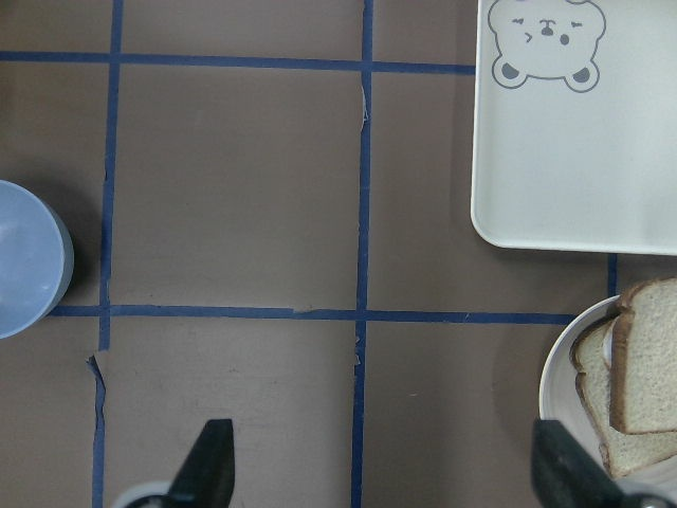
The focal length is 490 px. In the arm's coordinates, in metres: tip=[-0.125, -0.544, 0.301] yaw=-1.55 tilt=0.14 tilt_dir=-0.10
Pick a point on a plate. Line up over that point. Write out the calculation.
Plate: at (561, 404)
Going straight down, the gripper lands at: (349, 326)
Gap right in the picture ≈ 0.202 m
Gap up in the picture ≈ -0.077 m
Picture right, in the arm's axes = (cos(yaw), sin(yaw)) = (cos(-1.55), sin(-1.55)) = (0.021, -1.000)
Picture up, in the arm's axes = (-sin(yaw), cos(yaw)) = (1.000, 0.021)
Move = gap right * picture right + gap up * picture up = 0.202 * (0.021, -1.000) + (-0.077) * (1.000, 0.021) = (-0.073, -0.204) m
Goal = tip + move = (-0.125, -0.544) + (-0.073, -0.204) = (-0.198, -0.748) m
Length of the move = sqrt((-0.073)^2 + (-0.204)^2) = 0.217 m
Already lined up (within 0.02 m)? 0.217 >= 0.02, so no
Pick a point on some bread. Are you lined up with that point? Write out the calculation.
Bread: at (642, 407)
Going straight down, the gripper lands at: (349, 326)
Gap right in the picture ≈ 0.265 m
Gap up in the picture ≈ -0.075 m
Picture right, in the arm's axes = (cos(yaw), sin(yaw)) = (cos(-1.55), sin(-1.55)) = (0.021, -1.000)
Picture up, in the arm's axes = (-sin(yaw), cos(yaw)) = (1.000, 0.021)
Move = gap right * picture right + gap up * picture up = 0.265 * (0.021, -1.000) + (-0.075) * (1.000, 0.021) = (-0.069, -0.267) m
Goal = tip + move = (-0.125, -0.544) + (-0.069, -0.267) = (-0.194, -0.811) m
Length of the move = sqrt((-0.069)^2 + (-0.267)^2) = 0.276 m
Lined up (within 0.02 m)? 0.276 >= 0.02, so no
